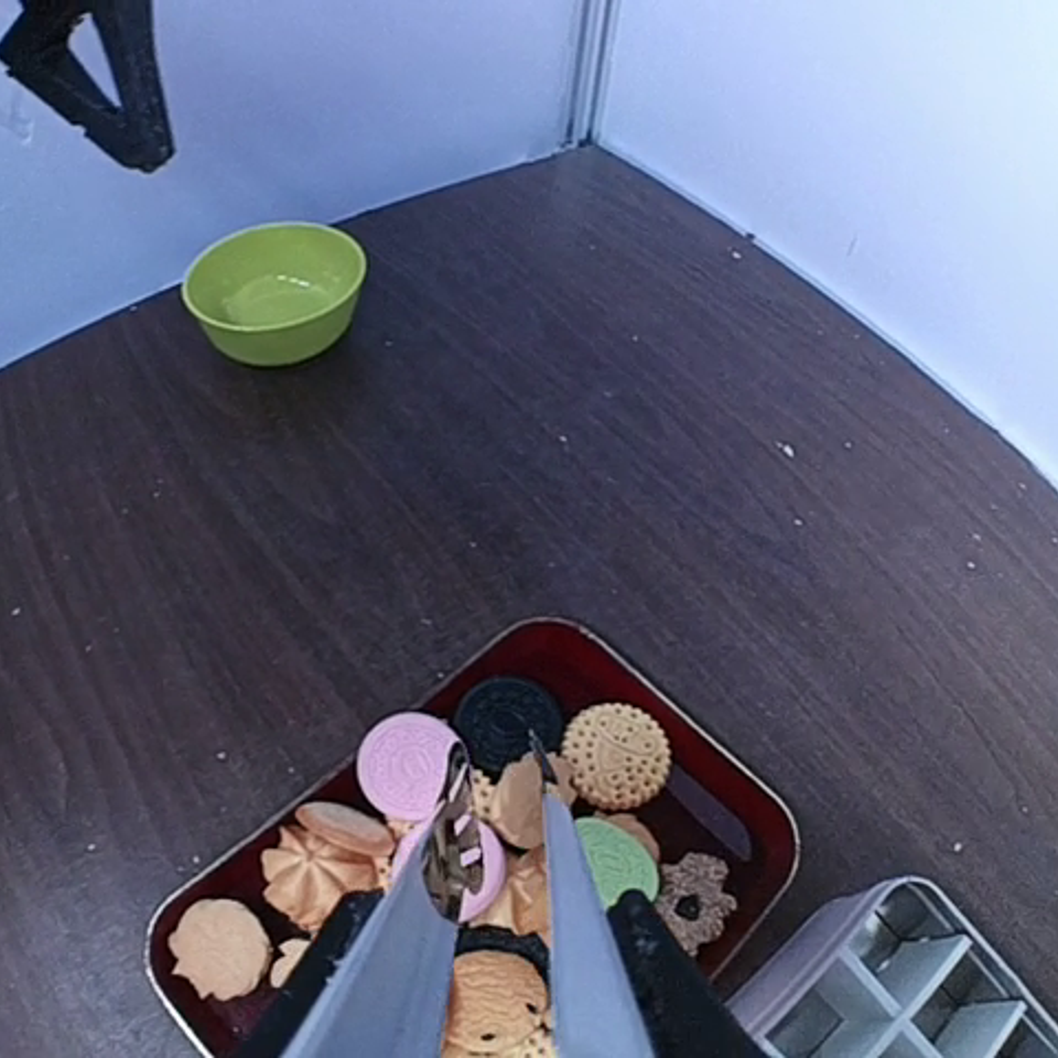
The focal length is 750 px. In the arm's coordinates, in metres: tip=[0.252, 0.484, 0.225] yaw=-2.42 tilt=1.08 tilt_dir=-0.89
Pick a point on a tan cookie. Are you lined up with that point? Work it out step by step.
Tan cookie: at (219, 946)
Going straight down, the gripper lands at: (463, 984)
Gap right in the picture: about -0.093 m
Gap up in the picture: about 0.010 m
Picture right, in the arm's axes = (cos(yaw), sin(yaw)) = (cos(-2.42), sin(-2.42)) = (-0.751, -0.661)
Picture up, in the arm's axes = (-sin(yaw), cos(yaw)) = (0.661, -0.751)
Move = gap right * picture right + gap up * picture up = -0.093 * (-0.751, -0.661) + 0.010 * (0.661, -0.751) = (0.076, 0.054) m
Target = tip + move = (0.252, 0.484) + (0.076, 0.054) = (0.328, 0.538) m
Length of the move = sqrt(0.076^2 + 0.054^2) = 0.093 m
Lined up (within 0.02 m)? 0.093 >= 0.02, so no
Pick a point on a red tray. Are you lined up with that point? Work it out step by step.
Red tray: at (719, 810)
Going straight down, the gripper lands at: (463, 984)
Gap right in the picture: about 0.112 m
Gap up in the picture: about 0.070 m
Picture right, in the arm's axes = (cos(yaw), sin(yaw)) = (cos(-2.42), sin(-2.42)) = (-0.751, -0.661)
Picture up, in the arm's axes = (-sin(yaw), cos(yaw)) = (0.661, -0.751)
Move = gap right * picture right + gap up * picture up = 0.112 * (-0.751, -0.661) + 0.070 * (0.661, -0.751) = (-0.038, -0.127) m
Target = tip + move = (0.252, 0.484) + (-0.038, -0.127) = (0.214, 0.357) m
Length of the move = sqrt((-0.038)^2 + (-0.127)^2) = 0.133 m
Lined up (within 0.02 m)? 0.133 >= 0.02, so no
